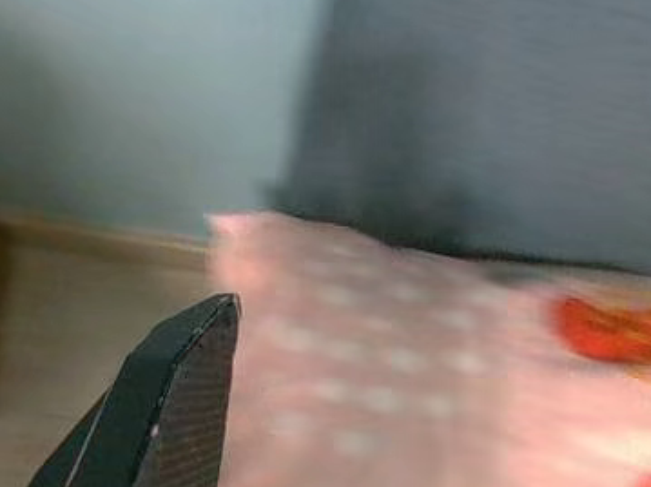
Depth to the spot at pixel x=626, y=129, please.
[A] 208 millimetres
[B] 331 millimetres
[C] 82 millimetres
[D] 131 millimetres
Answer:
[B]
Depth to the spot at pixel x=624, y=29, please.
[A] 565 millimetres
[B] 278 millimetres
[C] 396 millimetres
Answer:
[B]
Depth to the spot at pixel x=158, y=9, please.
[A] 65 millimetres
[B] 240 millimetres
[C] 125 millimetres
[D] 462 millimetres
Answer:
[D]
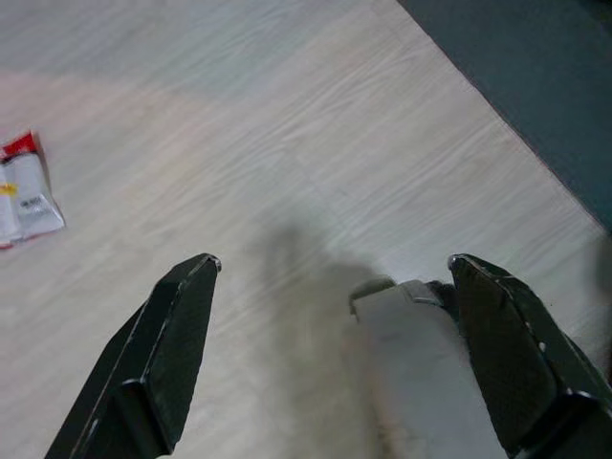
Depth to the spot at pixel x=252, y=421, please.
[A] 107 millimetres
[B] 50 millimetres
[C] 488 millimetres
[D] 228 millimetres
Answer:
[C]
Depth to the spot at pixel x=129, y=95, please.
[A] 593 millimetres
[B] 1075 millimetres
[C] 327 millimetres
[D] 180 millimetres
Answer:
[A]
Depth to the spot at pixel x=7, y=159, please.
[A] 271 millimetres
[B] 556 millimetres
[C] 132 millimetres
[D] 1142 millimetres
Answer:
[B]
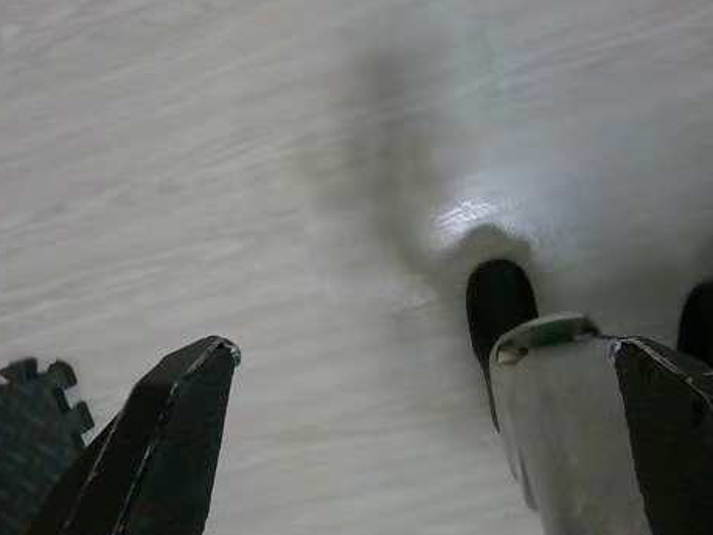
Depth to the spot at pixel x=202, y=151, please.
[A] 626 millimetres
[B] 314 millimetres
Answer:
[A]
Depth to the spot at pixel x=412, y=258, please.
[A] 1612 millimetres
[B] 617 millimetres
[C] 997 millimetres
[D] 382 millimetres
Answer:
[B]
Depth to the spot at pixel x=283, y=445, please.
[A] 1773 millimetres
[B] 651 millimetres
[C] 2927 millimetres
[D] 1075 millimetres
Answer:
[B]
